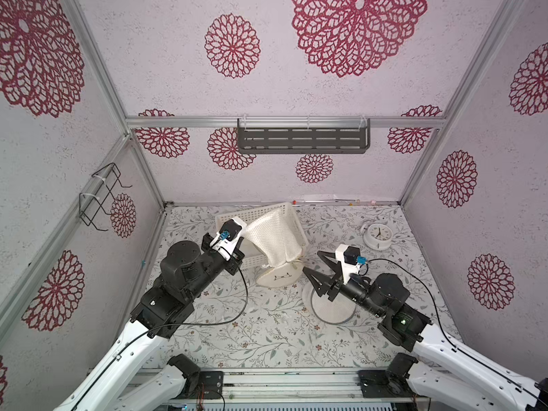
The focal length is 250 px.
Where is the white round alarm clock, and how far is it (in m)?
(378, 236), 1.061 m
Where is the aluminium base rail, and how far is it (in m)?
(390, 385), 0.670 m
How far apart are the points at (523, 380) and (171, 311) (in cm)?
61.7
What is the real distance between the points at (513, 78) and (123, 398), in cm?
125.3
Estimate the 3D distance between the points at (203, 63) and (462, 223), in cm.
103.7
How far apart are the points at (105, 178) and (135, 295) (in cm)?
44.1
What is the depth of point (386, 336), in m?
0.56
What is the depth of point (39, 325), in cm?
62.0
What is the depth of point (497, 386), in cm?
43.7
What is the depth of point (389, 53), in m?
0.80
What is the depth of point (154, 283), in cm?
49.1
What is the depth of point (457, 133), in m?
0.92
